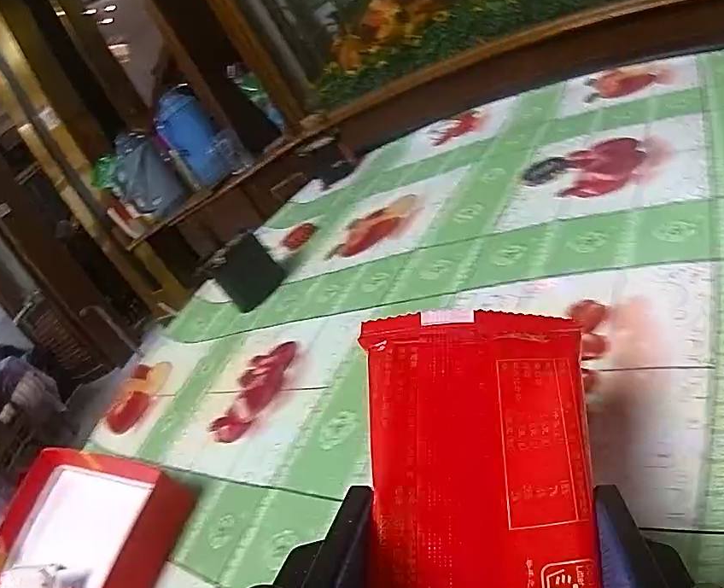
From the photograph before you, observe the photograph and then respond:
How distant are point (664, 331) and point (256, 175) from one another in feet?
4.977

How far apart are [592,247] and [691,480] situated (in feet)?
0.502

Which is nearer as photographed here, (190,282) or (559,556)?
(559,556)

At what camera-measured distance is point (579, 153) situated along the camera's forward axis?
36.3cm

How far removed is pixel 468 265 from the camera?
314 millimetres

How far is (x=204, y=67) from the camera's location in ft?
5.109

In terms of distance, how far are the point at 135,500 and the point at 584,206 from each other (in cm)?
34.8

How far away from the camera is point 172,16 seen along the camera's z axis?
4.822 ft

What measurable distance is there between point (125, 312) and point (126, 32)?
2.393 meters

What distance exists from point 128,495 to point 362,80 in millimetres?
1297

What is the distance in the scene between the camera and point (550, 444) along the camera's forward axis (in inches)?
4.31

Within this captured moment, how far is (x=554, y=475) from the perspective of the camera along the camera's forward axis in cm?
10.4

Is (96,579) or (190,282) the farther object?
(190,282)

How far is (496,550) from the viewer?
0.097 meters

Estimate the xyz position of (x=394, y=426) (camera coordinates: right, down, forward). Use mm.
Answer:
(7, 31, 121)

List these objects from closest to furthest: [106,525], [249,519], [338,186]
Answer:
[249,519] → [106,525] → [338,186]

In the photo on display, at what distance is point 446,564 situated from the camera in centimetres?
9.7

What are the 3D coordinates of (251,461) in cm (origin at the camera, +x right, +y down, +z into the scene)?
(-6.5, 9.2, 28.4)

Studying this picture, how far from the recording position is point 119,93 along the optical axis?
2.075m

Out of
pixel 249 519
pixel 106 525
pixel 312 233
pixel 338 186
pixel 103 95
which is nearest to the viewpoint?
pixel 249 519

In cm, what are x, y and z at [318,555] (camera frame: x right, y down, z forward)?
(-1.0, 4.8, 9.0)

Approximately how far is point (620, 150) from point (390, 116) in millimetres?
1110
